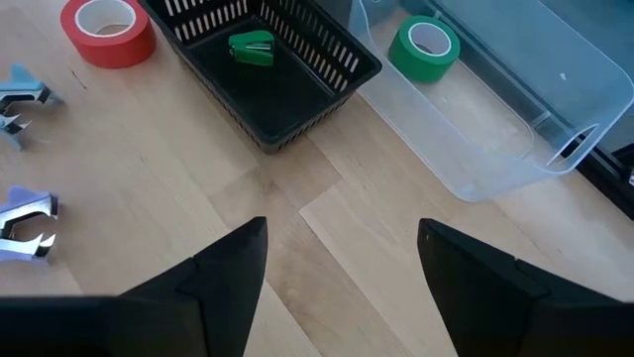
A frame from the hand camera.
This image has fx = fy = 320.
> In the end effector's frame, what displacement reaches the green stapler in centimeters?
left by 6.6 cm, up by 6.4 cm, forward by 20.3 cm
